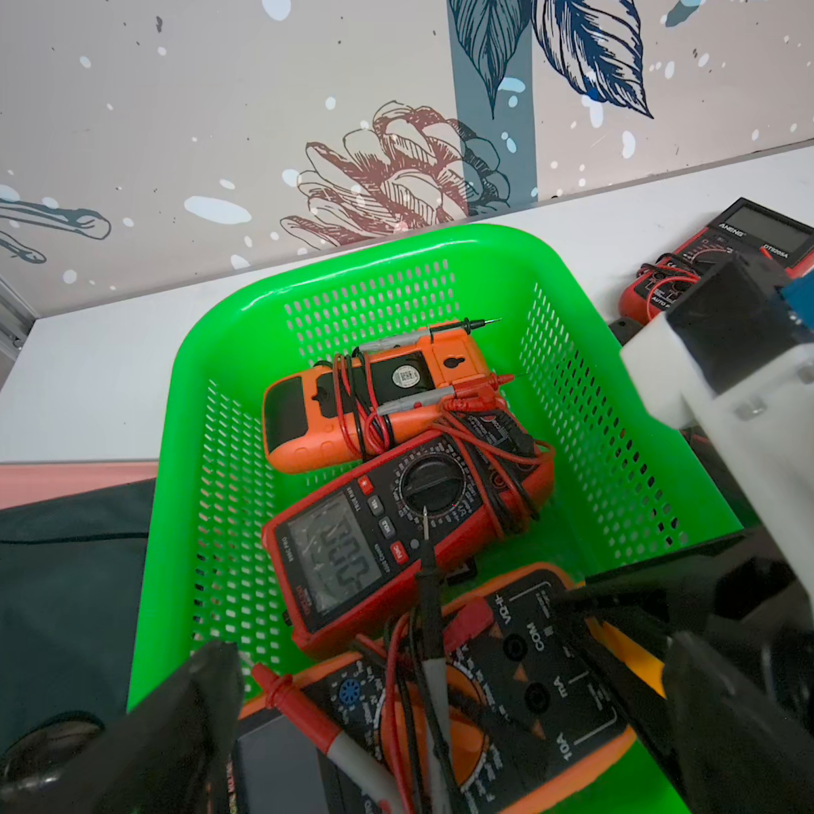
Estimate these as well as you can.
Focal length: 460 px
Looking at a transparency of this image from the side where it reads correctly, is the basket at column 634, row 504 to the right or left?
right
Turning the photo 90 degrees so its left edge becomes the bottom, would the orange multimeter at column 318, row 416 be below or above the gripper?
below
